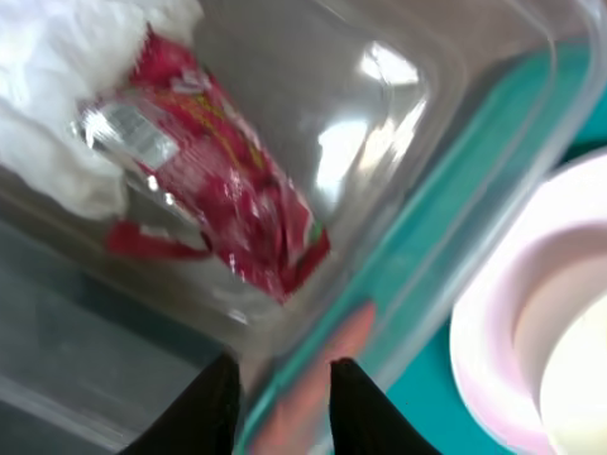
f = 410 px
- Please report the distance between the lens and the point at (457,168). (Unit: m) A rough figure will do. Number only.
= 0.21
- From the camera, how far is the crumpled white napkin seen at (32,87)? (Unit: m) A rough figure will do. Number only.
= 0.16
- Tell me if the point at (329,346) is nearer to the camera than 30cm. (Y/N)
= Y
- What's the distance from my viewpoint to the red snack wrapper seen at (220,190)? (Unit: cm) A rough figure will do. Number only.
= 19
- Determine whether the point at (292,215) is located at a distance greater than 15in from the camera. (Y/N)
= N
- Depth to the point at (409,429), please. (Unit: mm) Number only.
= 63
